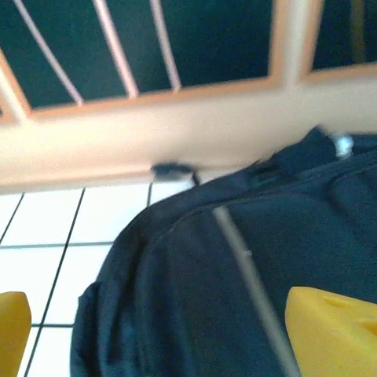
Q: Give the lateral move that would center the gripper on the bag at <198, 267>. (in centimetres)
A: Best guess: 3.9 centimetres to the right.
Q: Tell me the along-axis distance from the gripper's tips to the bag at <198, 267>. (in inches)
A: Roughly 5.6 inches.
